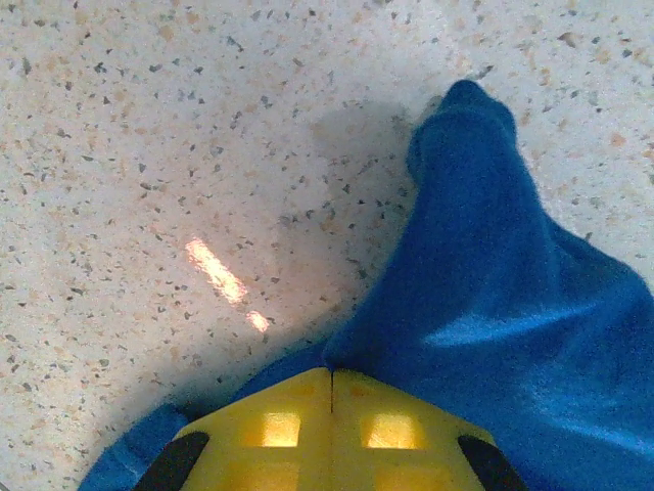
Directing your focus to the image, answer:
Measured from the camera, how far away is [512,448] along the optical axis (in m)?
0.129

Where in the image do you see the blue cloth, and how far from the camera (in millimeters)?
(491, 308), 110 millimeters

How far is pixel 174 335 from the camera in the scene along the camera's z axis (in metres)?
0.137

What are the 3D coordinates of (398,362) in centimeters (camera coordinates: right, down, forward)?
(2.0, 3.4, 11.4)

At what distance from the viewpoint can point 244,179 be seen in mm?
122

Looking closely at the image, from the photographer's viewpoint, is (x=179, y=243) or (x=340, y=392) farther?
(x=179, y=243)

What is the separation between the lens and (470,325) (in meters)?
0.111

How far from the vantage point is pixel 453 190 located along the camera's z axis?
105mm

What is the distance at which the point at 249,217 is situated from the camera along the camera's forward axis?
12.4 centimetres

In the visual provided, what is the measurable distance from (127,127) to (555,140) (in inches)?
4.98

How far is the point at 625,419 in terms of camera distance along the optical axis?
122mm

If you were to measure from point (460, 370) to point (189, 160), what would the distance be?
104 millimetres

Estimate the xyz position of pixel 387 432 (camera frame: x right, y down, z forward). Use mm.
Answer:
(11, 34, 72)

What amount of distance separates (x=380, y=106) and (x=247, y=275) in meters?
0.066

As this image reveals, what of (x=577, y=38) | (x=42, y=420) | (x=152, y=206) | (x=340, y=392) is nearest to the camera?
(x=340, y=392)

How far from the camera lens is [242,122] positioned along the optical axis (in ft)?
0.386

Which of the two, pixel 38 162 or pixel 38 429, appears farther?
pixel 38 429

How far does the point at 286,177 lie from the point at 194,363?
7.3 cm
